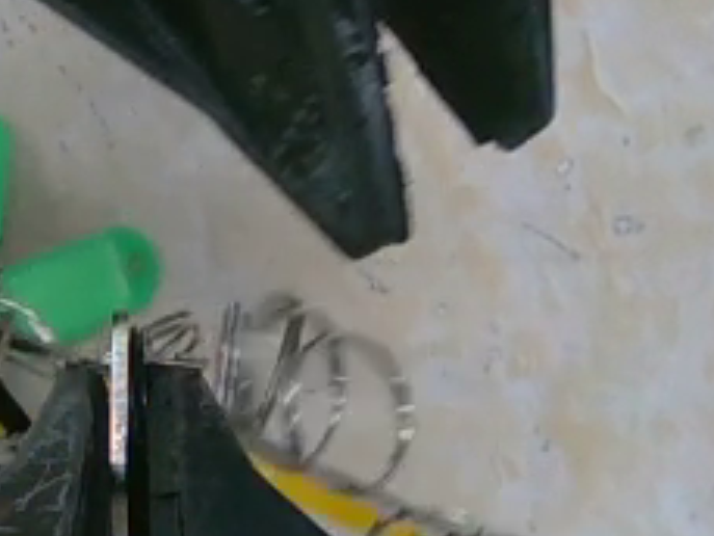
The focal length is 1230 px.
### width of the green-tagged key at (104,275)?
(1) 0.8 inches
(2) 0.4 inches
1

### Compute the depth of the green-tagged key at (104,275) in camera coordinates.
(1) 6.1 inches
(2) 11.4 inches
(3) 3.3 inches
2

